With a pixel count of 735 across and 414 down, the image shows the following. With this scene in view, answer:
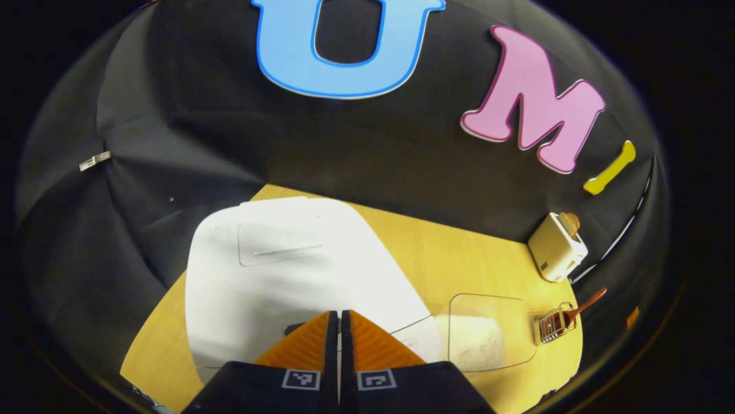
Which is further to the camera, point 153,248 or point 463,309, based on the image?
point 153,248

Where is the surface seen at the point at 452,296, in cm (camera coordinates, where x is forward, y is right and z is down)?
(42.9, 19.6, 22.3)

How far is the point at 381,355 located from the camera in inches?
3.22

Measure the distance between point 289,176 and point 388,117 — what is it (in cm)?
31.5

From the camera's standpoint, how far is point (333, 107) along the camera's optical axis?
0.37 meters

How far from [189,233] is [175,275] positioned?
0.603 feet

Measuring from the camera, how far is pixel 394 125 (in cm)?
39.3

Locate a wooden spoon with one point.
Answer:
[597, 296]

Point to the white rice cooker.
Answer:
[286,265]

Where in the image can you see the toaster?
(556, 248)

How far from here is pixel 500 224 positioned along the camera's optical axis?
575 mm

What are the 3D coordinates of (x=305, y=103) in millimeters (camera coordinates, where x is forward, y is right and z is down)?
(366, -112, -227)

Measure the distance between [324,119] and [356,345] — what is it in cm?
41.8

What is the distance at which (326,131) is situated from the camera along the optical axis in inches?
16.52

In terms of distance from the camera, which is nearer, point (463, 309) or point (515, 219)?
point (463, 309)

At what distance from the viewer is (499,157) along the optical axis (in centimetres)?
40.5

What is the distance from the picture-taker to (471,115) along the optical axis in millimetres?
347

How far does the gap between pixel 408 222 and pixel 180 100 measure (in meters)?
0.73

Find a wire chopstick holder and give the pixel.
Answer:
(552, 324)

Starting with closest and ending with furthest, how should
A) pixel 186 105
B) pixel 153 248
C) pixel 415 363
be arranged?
1. pixel 415 363
2. pixel 186 105
3. pixel 153 248

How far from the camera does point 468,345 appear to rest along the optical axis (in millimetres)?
301
